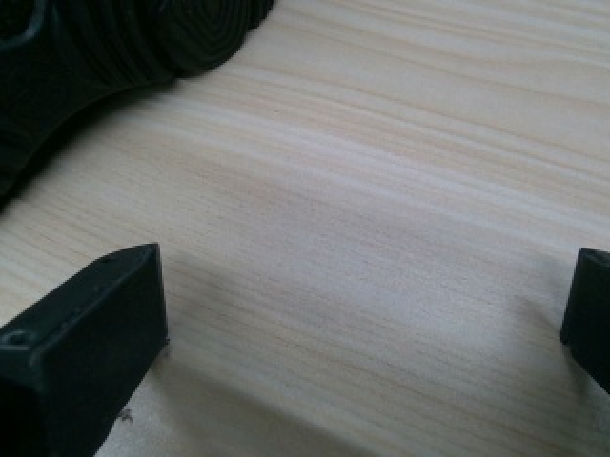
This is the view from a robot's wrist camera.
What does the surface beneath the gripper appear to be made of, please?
Light wood or wood-effect laminate

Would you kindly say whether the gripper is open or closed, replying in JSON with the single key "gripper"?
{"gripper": "open"}

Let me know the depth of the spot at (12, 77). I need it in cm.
9.6 cm

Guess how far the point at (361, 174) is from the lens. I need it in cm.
11.8 cm

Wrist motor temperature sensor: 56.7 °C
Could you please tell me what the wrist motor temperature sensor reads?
The wrist motor temperature sensor reads 56.7 °C.

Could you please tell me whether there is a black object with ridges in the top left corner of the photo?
Yes, there is a black ridged object in the top left corner.

